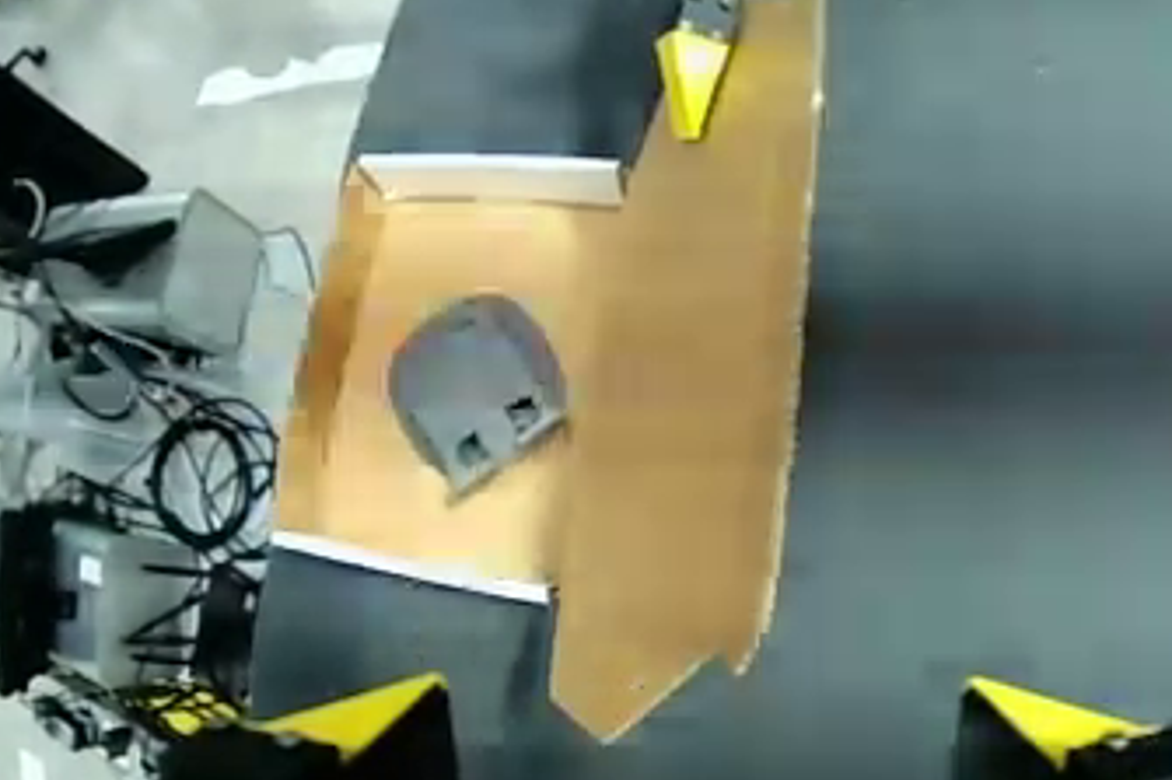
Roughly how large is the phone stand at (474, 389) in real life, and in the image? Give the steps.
Actual span ~ 8.4 cm
Endpoints: (406, 436), (548, 339)
Span in the image = sqrt((548 - 406)**2 + (436 - 339)**2) = 172 px
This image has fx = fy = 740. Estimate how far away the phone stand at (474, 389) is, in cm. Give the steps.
Distance = focal length * actual span / span in the image = 740 * 8.4 / 172 = 36.1 cm
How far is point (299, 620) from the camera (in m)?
0.338
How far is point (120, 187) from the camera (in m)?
1.215
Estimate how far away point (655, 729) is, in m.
0.321
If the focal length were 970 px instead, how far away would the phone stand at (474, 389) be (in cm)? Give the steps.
Distance = focal length * actual span / span in the image = 970 * 8.4 / 172 = 47.4 cm
